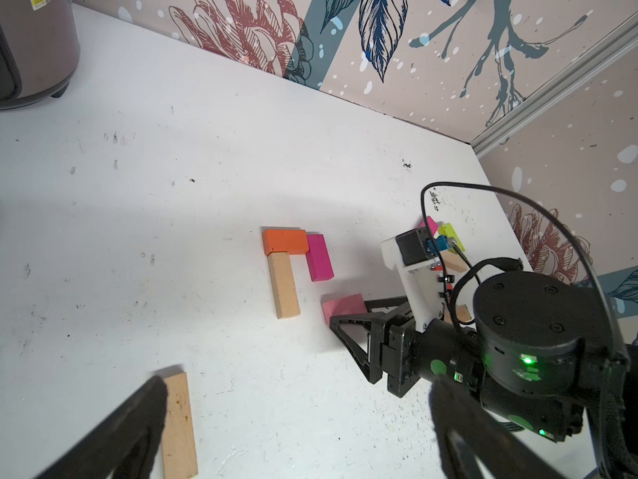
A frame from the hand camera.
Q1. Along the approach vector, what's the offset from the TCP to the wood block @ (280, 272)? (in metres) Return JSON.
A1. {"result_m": 0.214}

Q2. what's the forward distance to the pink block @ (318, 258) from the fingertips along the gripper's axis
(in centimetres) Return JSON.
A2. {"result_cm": 24.9}

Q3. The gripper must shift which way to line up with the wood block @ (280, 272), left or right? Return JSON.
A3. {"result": "left"}

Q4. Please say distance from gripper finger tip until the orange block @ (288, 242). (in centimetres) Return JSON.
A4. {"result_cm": 26.3}

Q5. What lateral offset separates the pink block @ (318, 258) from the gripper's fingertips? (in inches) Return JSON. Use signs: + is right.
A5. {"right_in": 1.2}

